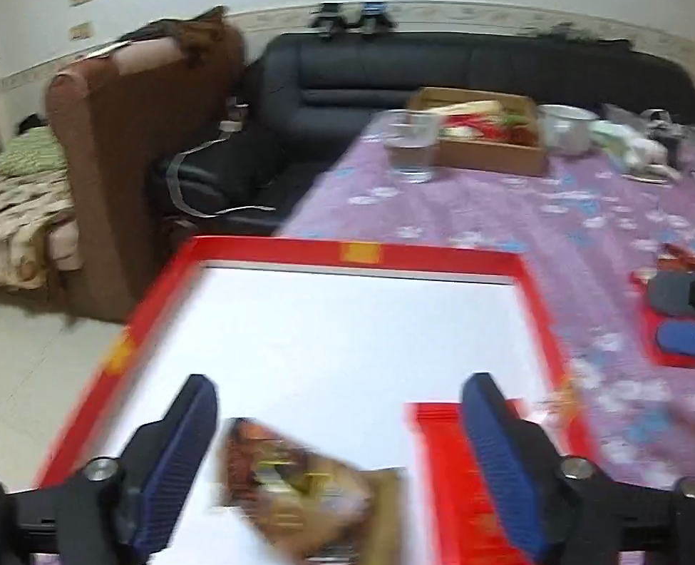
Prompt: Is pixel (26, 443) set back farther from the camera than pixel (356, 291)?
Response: Yes.

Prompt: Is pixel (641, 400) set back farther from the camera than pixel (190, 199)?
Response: No.

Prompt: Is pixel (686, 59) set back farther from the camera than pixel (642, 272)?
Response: Yes.

